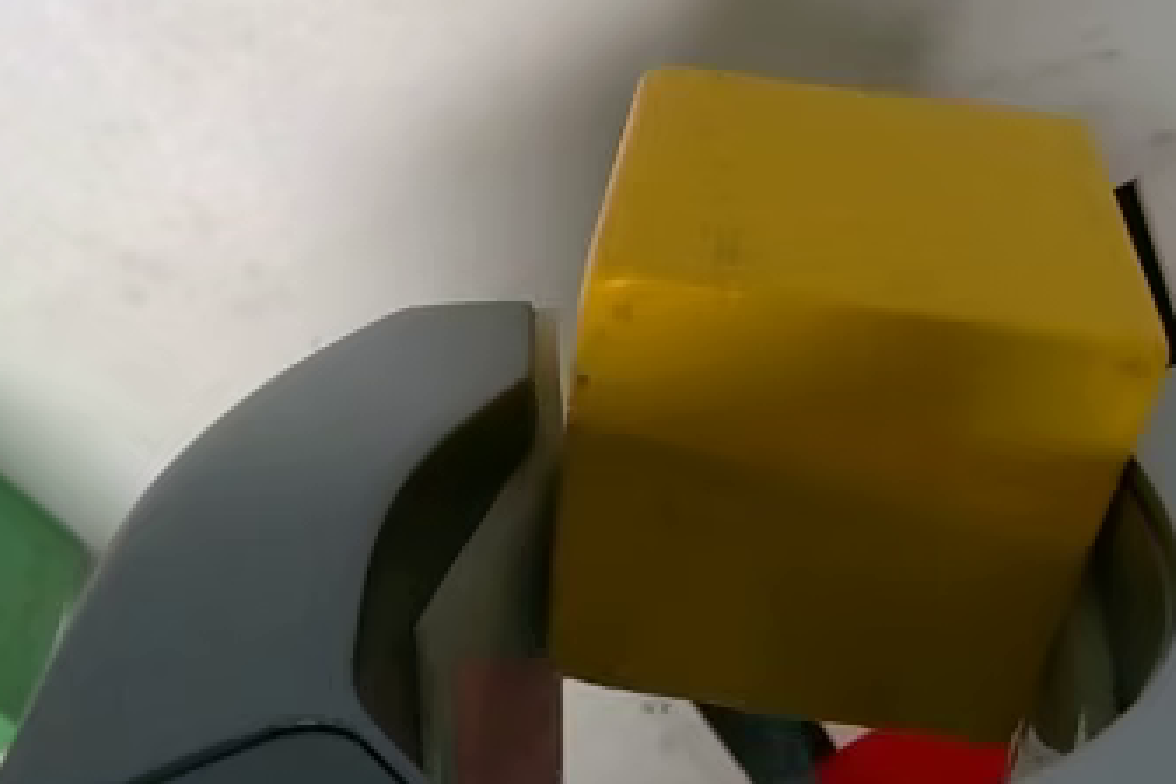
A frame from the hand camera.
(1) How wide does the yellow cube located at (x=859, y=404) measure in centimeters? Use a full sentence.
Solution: To grasp the yellow cube located at (x=859, y=404), the gripper must open about 3.7 cm.
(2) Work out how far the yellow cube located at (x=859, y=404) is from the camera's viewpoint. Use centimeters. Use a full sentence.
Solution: Seen from the camera, the yellow cube located at (x=859, y=404) lies at a depth of 9.2 cm.
